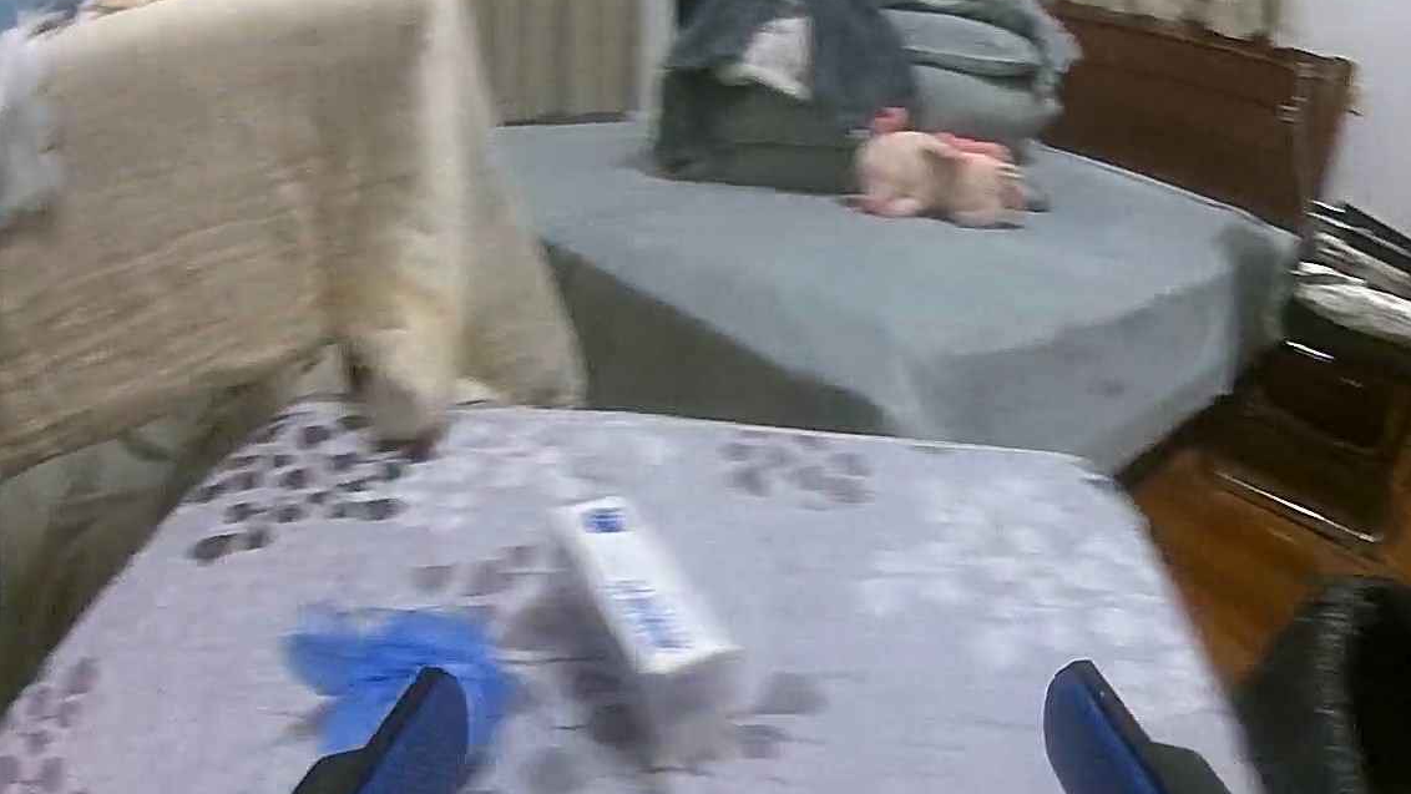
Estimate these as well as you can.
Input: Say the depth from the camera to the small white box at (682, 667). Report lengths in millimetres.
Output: 246 mm
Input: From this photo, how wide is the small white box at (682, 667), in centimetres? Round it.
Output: 4 cm
